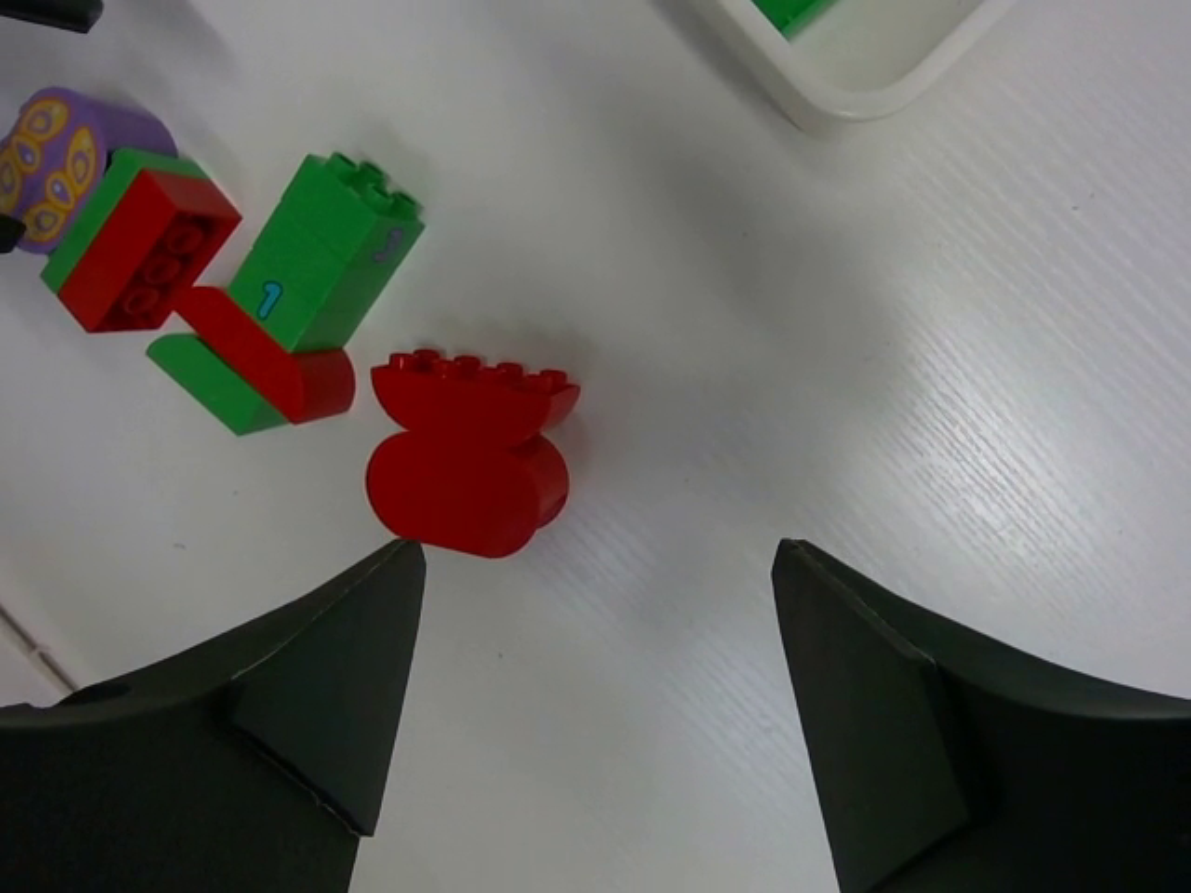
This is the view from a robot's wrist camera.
(1) Tell me how long the green brick @ x=183, y=358 is, end to end. In mm, please.
Solution: 48
(2) Please estimate how far the green brick @ x=183, y=358 lies from the red lego @ x=466, y=399. In mm, please.
Solution: 110
